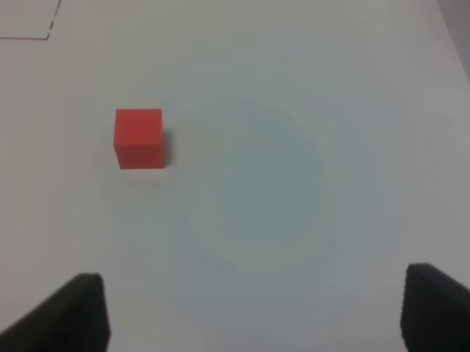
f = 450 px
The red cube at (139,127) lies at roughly 393 mm from the camera.
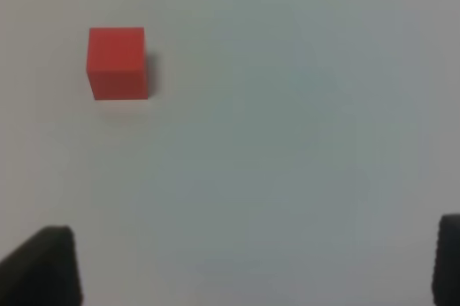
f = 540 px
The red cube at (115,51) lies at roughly 392 mm from the camera.
